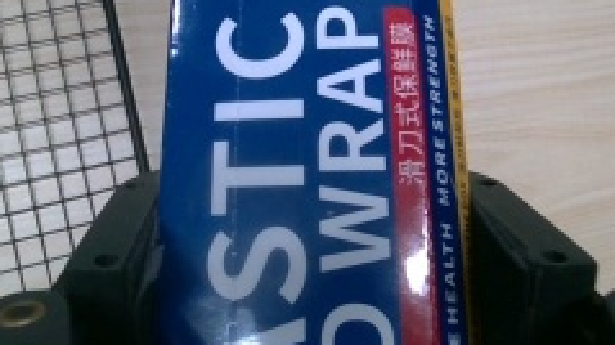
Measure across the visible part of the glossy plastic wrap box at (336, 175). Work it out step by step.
Real span: about 4.6 cm
Edges: (163, 175), (464, 175)
Span in the image = 464 - 163 = 301 px
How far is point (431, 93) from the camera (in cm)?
8.8
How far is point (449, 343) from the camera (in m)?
0.08
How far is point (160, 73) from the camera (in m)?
0.27
